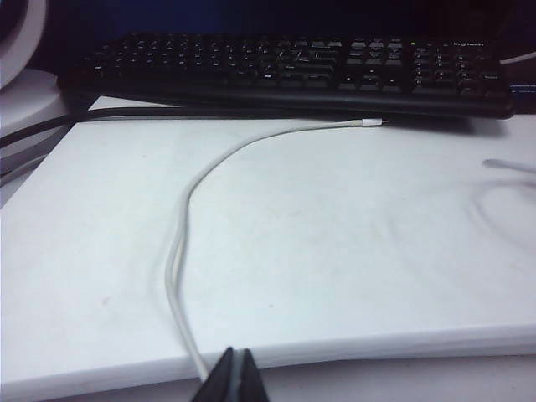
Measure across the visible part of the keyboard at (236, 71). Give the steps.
Real size ≈ 42.9 cm
Endpoints: (74, 67), (504, 79)
Apparent size = √((504 - 74)² + (79 - 67)²) = 430 px
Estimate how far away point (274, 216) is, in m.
0.246
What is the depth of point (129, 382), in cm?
16.5
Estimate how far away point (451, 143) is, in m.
0.325
